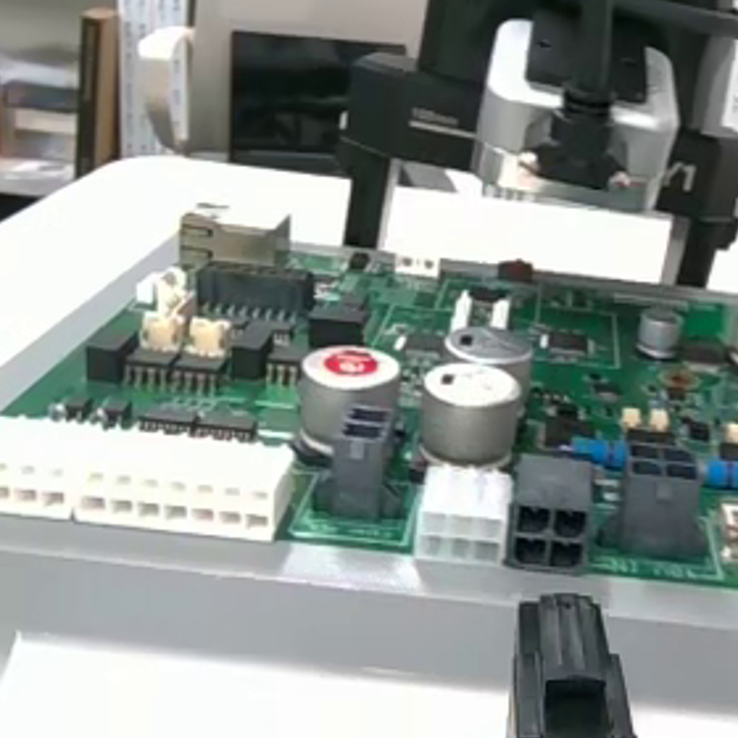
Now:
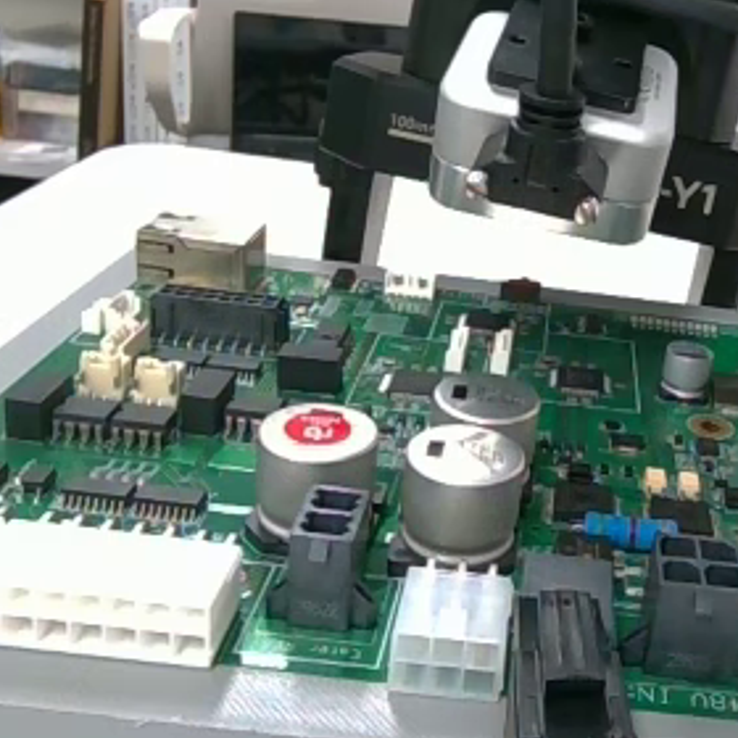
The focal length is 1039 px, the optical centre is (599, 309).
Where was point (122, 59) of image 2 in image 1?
[119, 78]
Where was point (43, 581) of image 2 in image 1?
[141, 471]
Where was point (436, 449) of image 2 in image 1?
[448, 380]
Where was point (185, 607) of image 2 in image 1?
[253, 491]
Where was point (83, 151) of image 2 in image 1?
[80, 168]
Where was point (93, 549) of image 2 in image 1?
[176, 450]
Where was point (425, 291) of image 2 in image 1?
[431, 271]
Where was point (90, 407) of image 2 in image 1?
[155, 356]
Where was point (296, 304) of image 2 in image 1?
[319, 281]
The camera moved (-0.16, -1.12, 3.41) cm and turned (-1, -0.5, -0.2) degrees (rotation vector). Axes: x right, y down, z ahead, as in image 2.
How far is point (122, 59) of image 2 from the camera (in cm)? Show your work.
Same point in image 1: (119, 78)
Lens distortion: small
With the camera's turn undone = (119, 78) rotated by (1, 0.5, 0.2) degrees = (129, 58)
Parallax in x = 129 - 122 = 7 px, too small to triangulate
Depth ≈ 230.6 cm
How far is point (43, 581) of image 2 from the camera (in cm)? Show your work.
Same point in image 1: (141, 471)
Lens distortion: small
With the camera's turn undone = (141, 471) rotated by (1, 0.5, 0.2) degrees = (152, 450)
Parallax in y = 450 - 581 = -131 px
Pixels from centre = 450 - 309 = 141 px
Depth = (focal length · move down - pixels from centre · move ahead) / parallax = (1039 · (-1.12) - 141 · 3.41) / (-131) = (-1163.68 - 480.81) / (-131) = -1644.49 / (-131) = 12.6 cm
